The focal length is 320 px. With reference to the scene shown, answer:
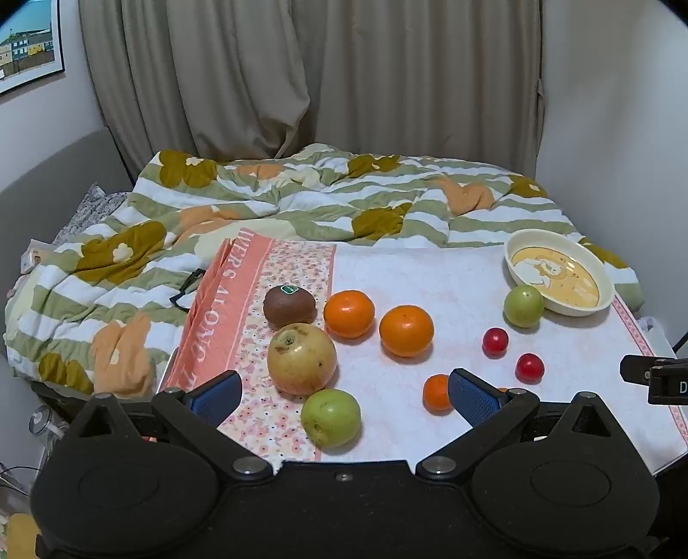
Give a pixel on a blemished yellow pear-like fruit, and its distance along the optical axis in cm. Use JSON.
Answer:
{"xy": [302, 359], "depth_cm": 29.5}

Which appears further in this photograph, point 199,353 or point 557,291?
point 557,291

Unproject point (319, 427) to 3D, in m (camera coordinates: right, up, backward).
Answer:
(-0.023, -0.111, -0.265)

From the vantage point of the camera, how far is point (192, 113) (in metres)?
1.172

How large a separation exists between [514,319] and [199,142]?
1.492 m

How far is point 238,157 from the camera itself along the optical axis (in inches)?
53.32

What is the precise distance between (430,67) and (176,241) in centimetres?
126.2

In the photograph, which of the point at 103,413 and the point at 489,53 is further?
the point at 489,53

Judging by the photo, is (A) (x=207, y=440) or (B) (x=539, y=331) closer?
(A) (x=207, y=440)

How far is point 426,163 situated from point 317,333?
3.923 ft

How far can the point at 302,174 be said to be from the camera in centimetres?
114.7

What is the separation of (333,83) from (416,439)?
1.430 metres

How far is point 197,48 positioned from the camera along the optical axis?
0.965 metres

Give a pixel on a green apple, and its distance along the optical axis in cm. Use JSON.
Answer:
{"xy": [330, 417], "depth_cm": 26.0}

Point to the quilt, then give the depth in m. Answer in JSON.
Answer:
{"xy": [257, 206], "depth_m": 0.991}

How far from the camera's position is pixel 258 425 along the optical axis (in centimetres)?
30.0

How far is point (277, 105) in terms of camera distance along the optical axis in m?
1.173

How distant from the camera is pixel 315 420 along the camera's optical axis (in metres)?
0.262

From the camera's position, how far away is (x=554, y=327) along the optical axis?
370mm

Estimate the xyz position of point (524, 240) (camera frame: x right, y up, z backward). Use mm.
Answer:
(308, 102, -484)
